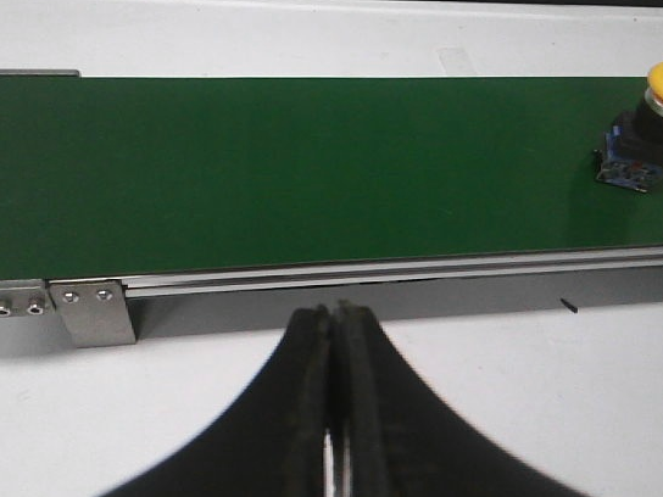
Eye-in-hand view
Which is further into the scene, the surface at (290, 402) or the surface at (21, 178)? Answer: surface at (21, 178)
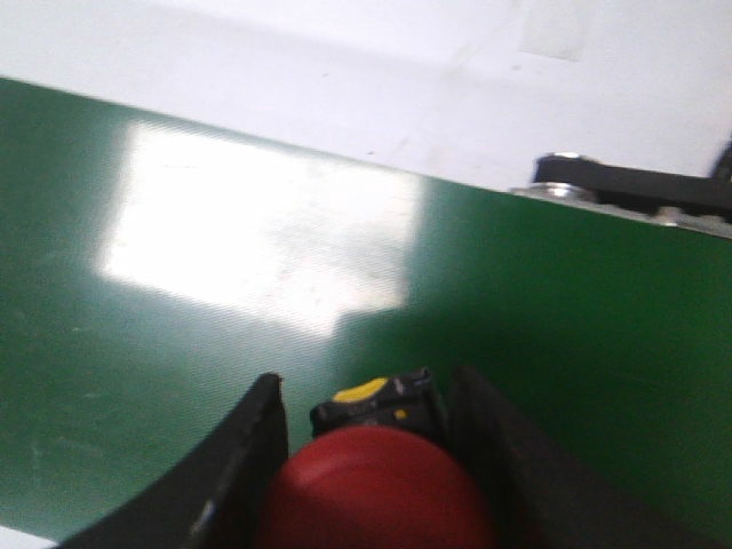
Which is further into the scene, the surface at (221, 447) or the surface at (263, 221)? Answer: surface at (263, 221)
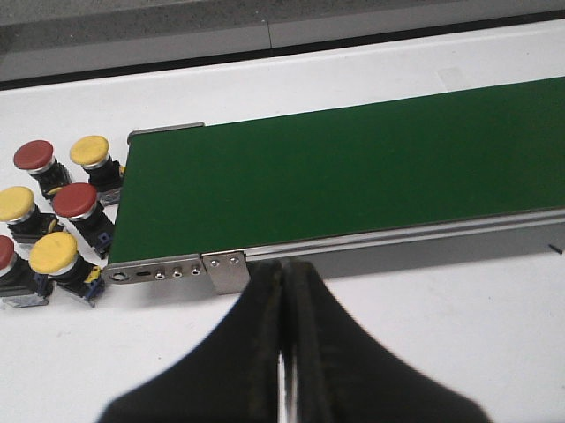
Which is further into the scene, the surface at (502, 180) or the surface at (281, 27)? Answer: surface at (281, 27)
